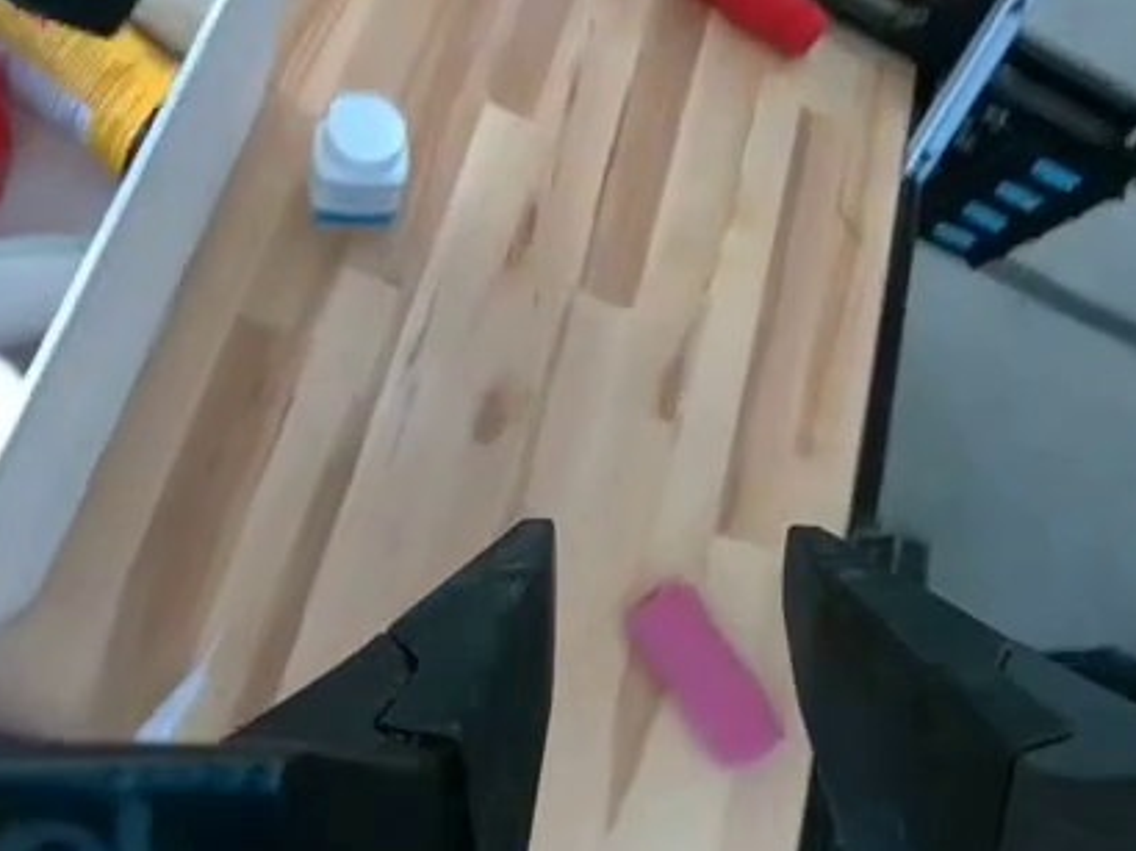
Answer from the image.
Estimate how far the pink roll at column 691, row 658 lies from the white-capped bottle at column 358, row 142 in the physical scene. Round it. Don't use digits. Thirty-three centimetres
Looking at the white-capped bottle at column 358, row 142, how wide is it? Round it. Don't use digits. Five centimetres
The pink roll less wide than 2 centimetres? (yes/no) No
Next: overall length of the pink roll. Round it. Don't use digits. Eleven centimetres
